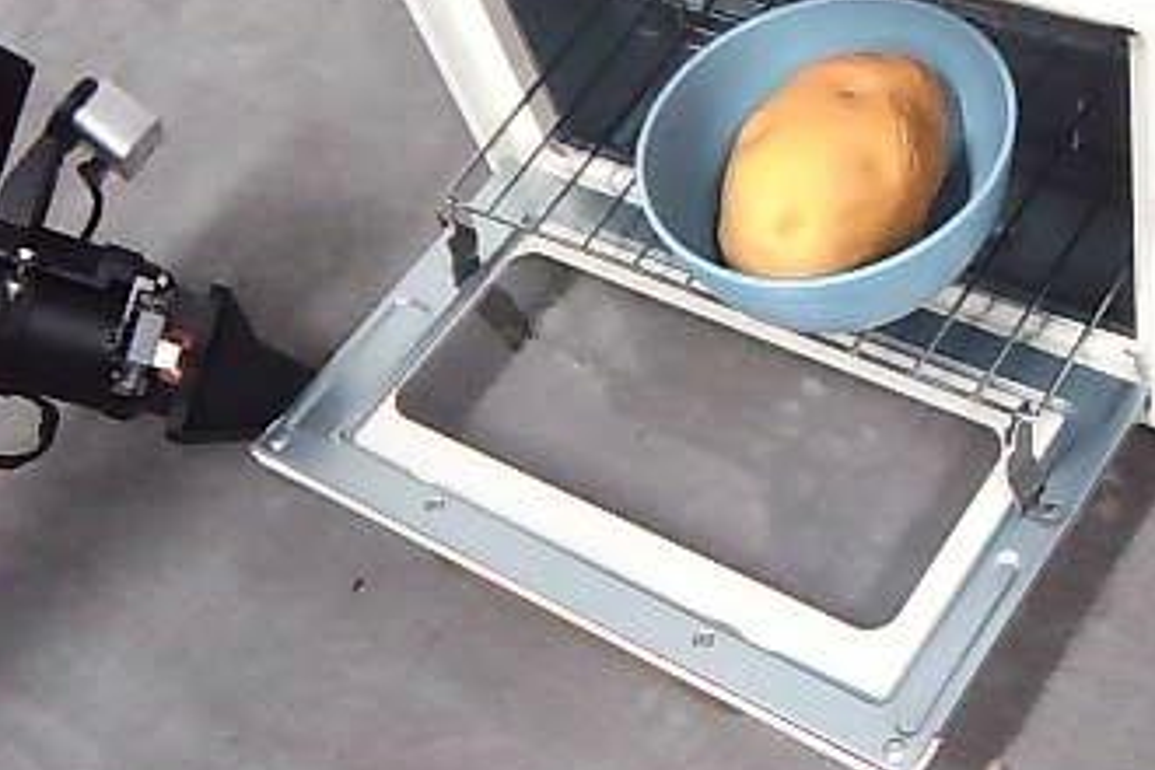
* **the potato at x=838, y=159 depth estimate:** 18.7 in.
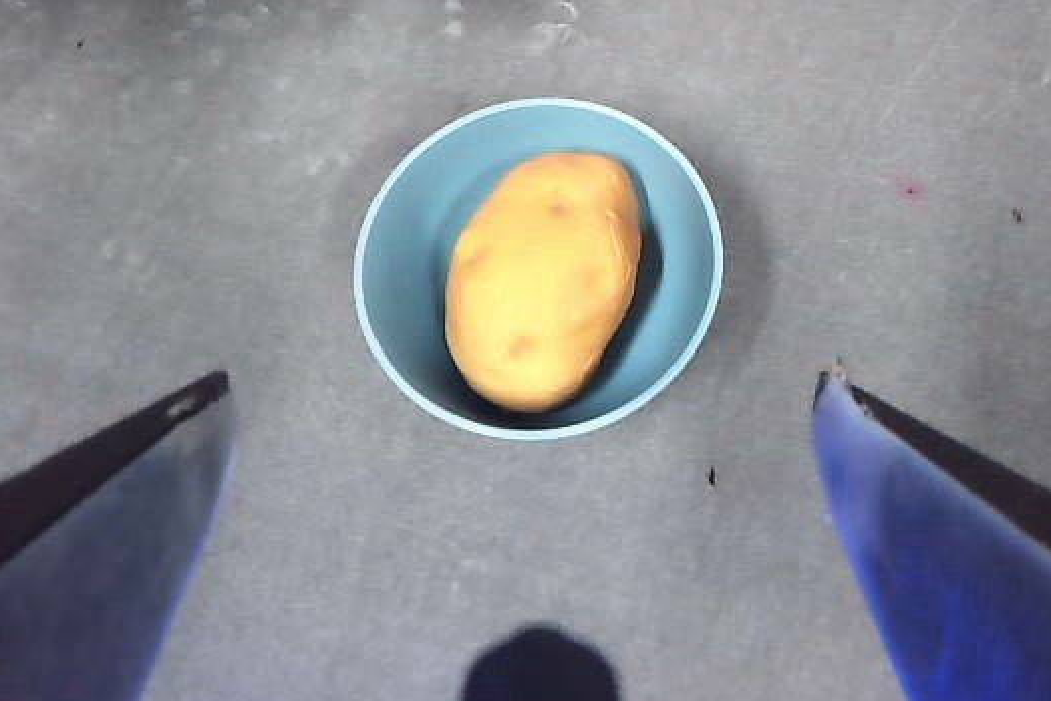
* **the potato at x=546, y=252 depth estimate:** 11.6 in.
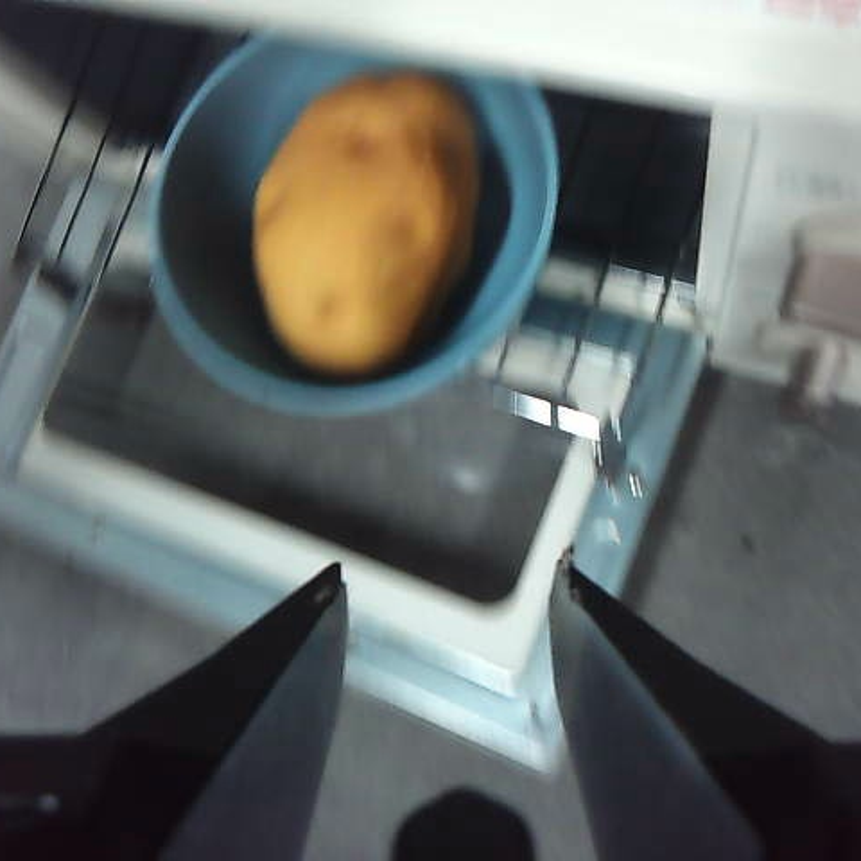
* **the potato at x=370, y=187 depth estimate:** 8.6 in.
